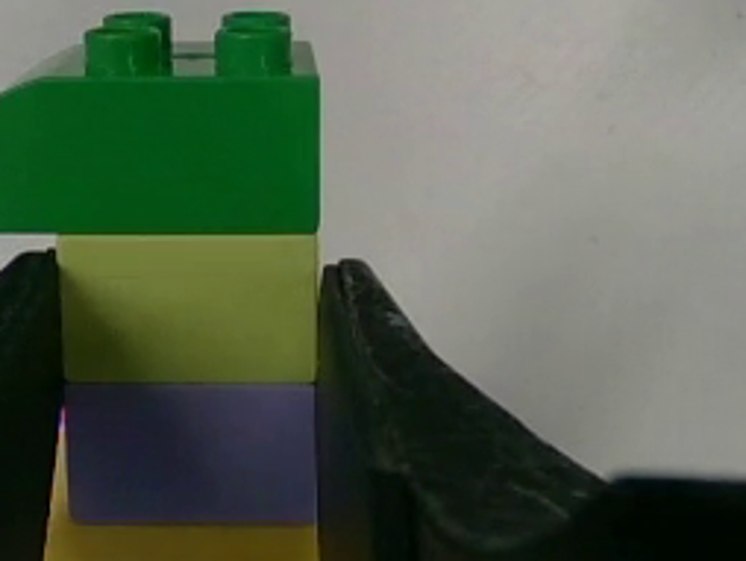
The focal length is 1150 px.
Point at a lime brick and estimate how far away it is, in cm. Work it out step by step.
Location: (157, 306)
Edge pixels: (189, 239), (189, 380)
Size in the image = 380 - 239 = 141 px
Actual size ≈ 1.8 cm
Depth = focal length × actual size / size in the image = 1150 × 1.8 / 141 = 14.7 cm
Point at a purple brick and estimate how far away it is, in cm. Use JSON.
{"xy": [163, 453], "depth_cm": 14.2}
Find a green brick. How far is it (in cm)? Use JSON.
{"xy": [136, 136], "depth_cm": 13.4}
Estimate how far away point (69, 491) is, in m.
0.142
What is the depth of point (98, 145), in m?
0.135
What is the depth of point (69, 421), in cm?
14.1
